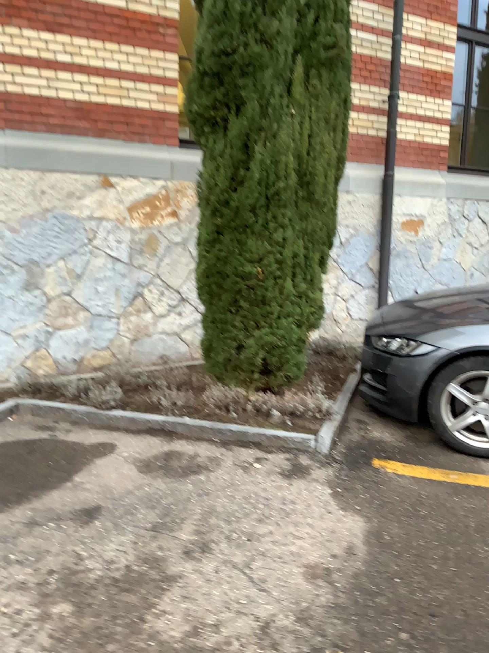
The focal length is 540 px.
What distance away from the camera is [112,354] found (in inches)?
187

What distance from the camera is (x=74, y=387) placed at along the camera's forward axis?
4016 mm

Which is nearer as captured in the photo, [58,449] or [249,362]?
[58,449]

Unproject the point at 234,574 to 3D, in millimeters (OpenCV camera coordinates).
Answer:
(-36, 1011, 2160)

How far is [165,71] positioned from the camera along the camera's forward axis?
15.5ft

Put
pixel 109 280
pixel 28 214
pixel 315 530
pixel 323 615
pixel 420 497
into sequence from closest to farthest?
pixel 323 615
pixel 315 530
pixel 420 497
pixel 28 214
pixel 109 280

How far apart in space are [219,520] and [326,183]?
2.24 metres

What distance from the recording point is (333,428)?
3.35 meters

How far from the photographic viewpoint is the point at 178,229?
4973mm

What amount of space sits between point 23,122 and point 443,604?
4224mm

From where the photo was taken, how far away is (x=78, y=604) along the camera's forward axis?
198cm

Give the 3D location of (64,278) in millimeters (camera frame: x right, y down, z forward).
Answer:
(-1494, -342, 4512)

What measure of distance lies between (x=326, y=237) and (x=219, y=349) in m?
1.07

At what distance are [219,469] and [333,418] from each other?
0.81 metres

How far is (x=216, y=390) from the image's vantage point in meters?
3.81

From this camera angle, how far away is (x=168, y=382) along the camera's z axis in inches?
157

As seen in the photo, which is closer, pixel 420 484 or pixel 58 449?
pixel 420 484

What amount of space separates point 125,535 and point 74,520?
28 cm

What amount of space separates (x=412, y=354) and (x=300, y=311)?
770 mm

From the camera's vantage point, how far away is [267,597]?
6.68 ft

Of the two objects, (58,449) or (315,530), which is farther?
(58,449)

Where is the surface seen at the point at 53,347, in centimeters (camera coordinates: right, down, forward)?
(-160, 23, 457)

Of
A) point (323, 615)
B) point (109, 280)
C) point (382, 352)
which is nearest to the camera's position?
point (323, 615)
